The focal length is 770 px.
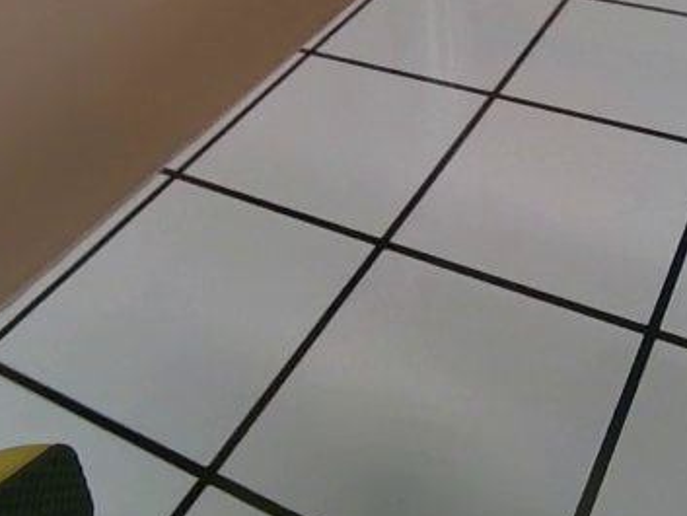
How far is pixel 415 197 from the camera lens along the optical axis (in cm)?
30.1

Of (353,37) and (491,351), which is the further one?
(353,37)

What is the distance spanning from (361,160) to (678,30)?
6.83 inches

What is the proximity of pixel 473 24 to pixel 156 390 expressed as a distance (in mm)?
240

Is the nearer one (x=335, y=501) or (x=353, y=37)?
(x=335, y=501)

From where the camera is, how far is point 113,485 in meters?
0.235

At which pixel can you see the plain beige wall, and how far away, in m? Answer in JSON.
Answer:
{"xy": [63, 63], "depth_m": 0.327}

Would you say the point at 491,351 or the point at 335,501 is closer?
the point at 335,501

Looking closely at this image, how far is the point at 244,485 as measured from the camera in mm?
228

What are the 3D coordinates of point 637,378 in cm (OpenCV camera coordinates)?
(8.9, 3.7, 22.8)

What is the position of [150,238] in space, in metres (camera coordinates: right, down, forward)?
(-0.073, -0.008, 0.307)

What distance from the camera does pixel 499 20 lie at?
38.1 centimetres

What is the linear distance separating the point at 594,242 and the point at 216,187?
15.3 cm

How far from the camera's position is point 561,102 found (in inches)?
12.86

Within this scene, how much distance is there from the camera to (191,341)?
0.878 feet

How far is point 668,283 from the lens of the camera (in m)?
0.250

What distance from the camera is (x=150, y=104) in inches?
14.69

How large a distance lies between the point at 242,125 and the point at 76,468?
264 millimetres
